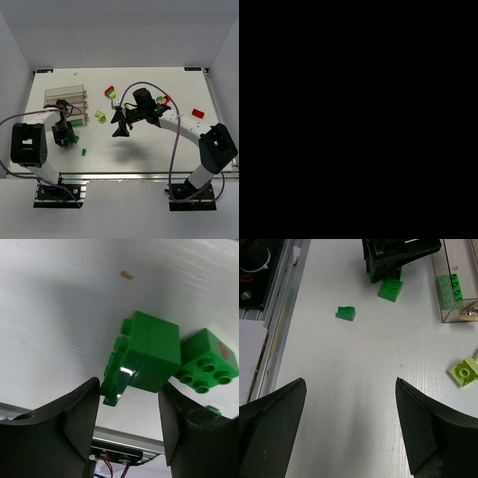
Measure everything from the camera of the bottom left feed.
Operator: Is the dark green brick @ x=151, y=356 on the gripper's right or left side?
Robot: right
